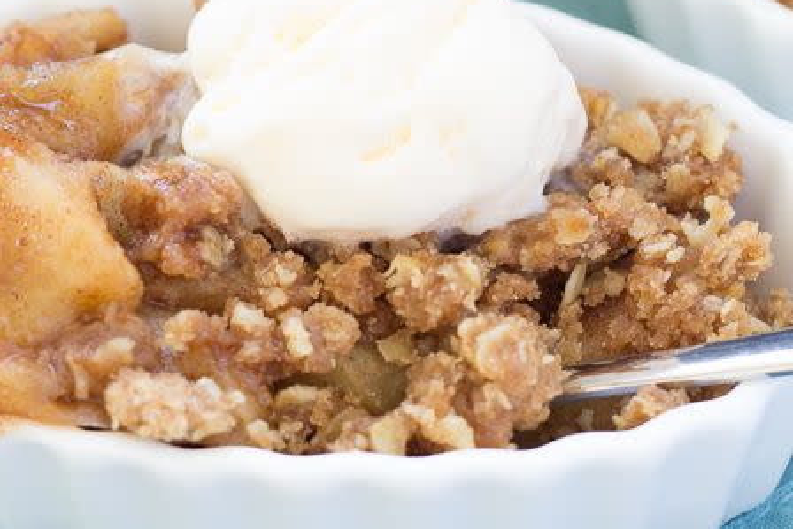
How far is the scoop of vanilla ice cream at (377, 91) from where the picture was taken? 17.1 inches
